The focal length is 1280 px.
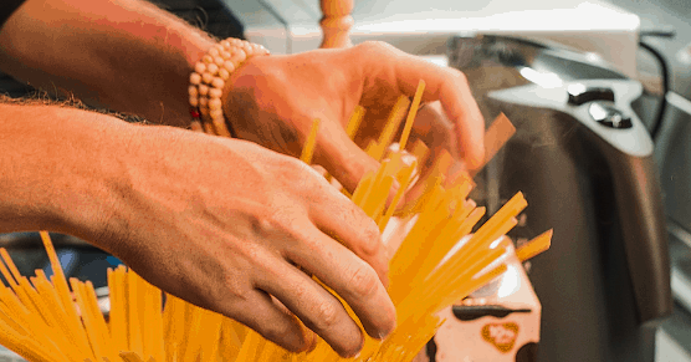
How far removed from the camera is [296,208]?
0.58 metres

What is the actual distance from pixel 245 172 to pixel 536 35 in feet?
2.20

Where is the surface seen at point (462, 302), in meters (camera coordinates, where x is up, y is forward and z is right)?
(-0.08, 0.88, 0.08)

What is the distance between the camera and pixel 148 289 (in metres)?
0.74

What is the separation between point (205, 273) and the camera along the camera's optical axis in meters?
0.58

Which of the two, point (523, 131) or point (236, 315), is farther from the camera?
point (523, 131)

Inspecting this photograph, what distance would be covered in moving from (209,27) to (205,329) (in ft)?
3.25

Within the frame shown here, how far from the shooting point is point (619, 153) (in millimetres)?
985

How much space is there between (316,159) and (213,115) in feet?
0.38

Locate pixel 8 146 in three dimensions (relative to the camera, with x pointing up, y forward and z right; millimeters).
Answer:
(16, 577, -155)

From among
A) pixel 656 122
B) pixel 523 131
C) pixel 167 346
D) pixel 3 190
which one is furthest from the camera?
pixel 656 122

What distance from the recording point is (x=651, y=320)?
1006mm

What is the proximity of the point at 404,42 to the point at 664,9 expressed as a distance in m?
0.30

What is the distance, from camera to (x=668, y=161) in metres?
1.31

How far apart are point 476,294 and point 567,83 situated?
21cm

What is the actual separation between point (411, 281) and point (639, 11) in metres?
0.79

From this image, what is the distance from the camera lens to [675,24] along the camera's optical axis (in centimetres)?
129

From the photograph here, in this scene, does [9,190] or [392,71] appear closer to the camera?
[9,190]

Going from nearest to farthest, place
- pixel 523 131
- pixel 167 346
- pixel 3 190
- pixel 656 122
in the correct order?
pixel 3 190, pixel 167 346, pixel 523 131, pixel 656 122

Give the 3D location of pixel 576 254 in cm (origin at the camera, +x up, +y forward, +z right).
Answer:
(-6, 99, 17)

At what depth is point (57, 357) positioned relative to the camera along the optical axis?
2.23ft

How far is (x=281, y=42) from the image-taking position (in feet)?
4.15

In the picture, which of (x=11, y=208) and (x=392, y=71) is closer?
(x=11, y=208)
